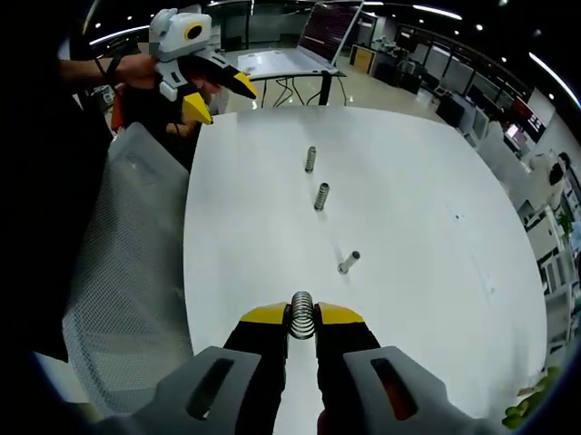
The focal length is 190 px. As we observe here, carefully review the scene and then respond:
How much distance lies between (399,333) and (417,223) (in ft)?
0.705

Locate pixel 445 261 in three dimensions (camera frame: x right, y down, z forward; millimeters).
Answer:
(290, 79, 293)

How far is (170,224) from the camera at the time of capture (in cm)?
30.7

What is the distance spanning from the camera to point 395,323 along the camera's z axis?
23.3cm

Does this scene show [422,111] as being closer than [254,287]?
No

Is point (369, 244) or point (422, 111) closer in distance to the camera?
point (369, 244)

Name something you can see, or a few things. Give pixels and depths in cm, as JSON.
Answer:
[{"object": "spring", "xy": [301, 314], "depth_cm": 11.2}, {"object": "bare pin", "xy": [349, 262], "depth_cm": 24.3}]

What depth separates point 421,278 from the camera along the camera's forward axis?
0.895 ft

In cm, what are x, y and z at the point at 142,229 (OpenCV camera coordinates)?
(-26.2, 1.4, 24.6)

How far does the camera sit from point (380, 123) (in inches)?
21.14

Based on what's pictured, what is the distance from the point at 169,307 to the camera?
0.246m

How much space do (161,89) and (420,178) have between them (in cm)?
54.9

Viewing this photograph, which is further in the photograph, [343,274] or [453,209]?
[453,209]

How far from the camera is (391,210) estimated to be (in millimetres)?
343

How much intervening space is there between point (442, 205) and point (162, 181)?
0.615 meters

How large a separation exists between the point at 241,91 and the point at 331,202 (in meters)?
0.238

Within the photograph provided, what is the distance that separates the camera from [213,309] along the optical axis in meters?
0.229

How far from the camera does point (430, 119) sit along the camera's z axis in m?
2.584
